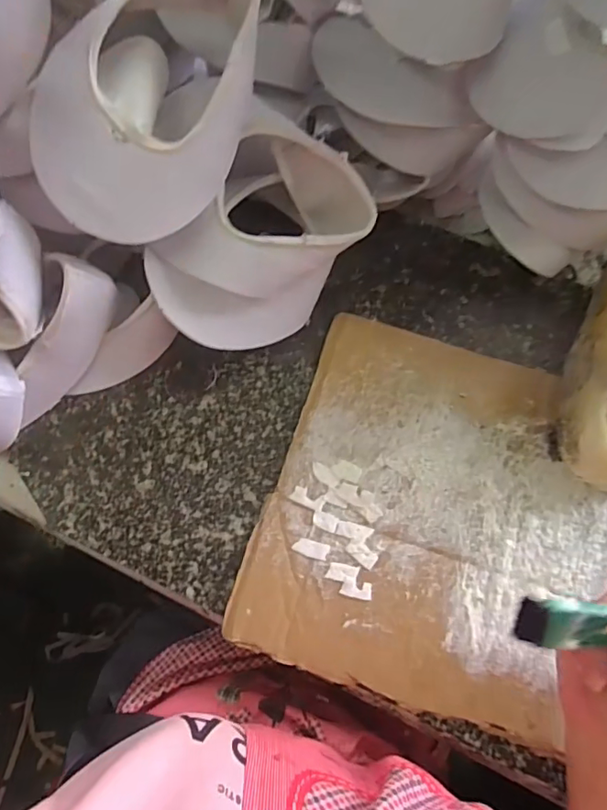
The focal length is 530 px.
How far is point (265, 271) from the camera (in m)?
0.357
